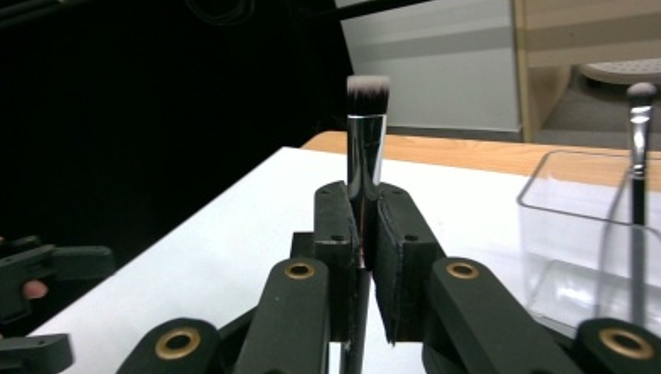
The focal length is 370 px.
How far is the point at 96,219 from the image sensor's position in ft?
3.850

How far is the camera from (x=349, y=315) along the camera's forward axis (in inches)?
3.30

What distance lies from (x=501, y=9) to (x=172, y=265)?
1315mm

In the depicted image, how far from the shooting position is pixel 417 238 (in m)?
0.079

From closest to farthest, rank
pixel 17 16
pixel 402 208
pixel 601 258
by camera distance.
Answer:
pixel 402 208 < pixel 601 258 < pixel 17 16

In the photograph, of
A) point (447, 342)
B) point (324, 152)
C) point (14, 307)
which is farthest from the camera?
point (324, 152)

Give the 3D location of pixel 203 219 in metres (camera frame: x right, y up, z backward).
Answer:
(-0.185, -0.048, -0.531)

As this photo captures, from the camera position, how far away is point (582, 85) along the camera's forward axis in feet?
5.715

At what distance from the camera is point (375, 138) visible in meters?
0.091

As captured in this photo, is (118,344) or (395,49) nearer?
(118,344)

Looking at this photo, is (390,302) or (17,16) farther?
(17,16)

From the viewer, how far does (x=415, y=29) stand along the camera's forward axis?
146.9 cm

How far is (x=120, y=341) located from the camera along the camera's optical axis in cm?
37.3

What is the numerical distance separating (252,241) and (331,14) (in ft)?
3.726

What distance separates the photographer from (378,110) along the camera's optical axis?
8.8 centimetres

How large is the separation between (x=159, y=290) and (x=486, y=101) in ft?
4.621

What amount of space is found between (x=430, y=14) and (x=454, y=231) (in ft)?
4.226

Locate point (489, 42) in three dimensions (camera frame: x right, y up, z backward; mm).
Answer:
(578, 523, -1331)

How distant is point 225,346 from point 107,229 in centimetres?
135.5

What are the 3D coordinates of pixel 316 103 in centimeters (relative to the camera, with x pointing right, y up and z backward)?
(-6.3, 37.2, -163.6)

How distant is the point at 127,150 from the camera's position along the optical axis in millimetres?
1208

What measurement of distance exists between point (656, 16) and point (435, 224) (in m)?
1.180

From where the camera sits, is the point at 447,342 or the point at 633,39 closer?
the point at 447,342
